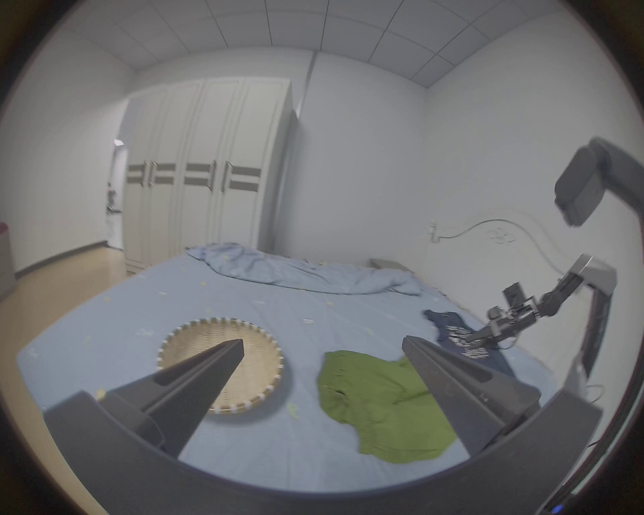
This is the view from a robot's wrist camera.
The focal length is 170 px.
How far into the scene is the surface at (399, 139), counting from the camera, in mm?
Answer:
roughly 1690 millimeters
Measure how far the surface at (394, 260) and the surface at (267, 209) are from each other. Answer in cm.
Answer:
roughly 159.8 centimeters
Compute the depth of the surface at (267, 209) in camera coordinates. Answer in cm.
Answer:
roughly 151.3 centimeters
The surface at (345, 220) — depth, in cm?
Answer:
roughly 189.9 centimeters
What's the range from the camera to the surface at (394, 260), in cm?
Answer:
roughly 209.2 centimeters
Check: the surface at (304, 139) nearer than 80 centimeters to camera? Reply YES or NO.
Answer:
NO
